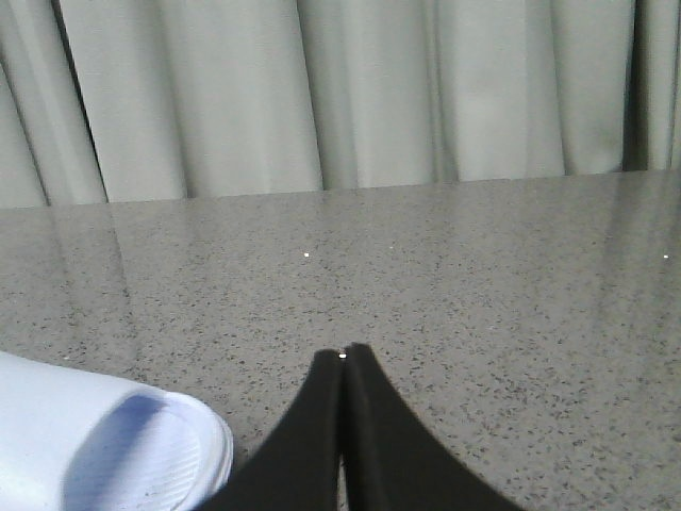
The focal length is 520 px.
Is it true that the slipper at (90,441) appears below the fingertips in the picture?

Yes.

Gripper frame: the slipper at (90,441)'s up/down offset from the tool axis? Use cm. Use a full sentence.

The tool-frame vertical offset from the gripper line to the slipper at (90,441) comes out to 6 cm down.

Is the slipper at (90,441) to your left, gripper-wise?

yes

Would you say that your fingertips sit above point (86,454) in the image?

Yes.

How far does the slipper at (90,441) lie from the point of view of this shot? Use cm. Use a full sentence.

Looking through the camera, the slipper at (90,441) is about 19 cm away.

